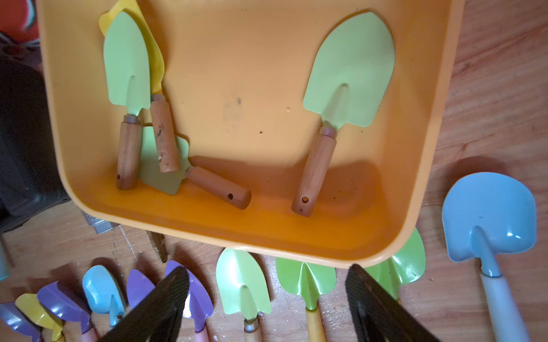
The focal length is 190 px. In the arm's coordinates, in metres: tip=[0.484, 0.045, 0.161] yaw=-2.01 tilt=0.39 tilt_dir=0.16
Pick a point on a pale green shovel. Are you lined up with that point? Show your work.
Pale green shovel: pixel (350, 71)
Where the gripper would land: (292, 204)
Offset right in the picture ≈ 0.051 m
Offset up in the picture ≈ 0.126 m
Picture right, in the arm's axes = (cos(yaw), sin(yaw)) = (cos(-2.01), sin(-2.01)) = (-0.425, -0.905)
Picture up, in the arm's axes = (-sin(yaw), cos(yaw)) = (0.905, -0.425)
Move = offset right × picture right + offset up × picture up = 0.051 × (-0.425, -0.905) + 0.126 × (0.905, -0.425) = (0.092, -0.100) m
Target = tip + move = (0.484, 0.045) + (0.092, -0.100) = (0.576, -0.055) m
Distance to move = √(0.092² + (-0.100)²) = 0.136 m
Lined up (within 0.02 m)? 0.136 ≥ 0.02, so no
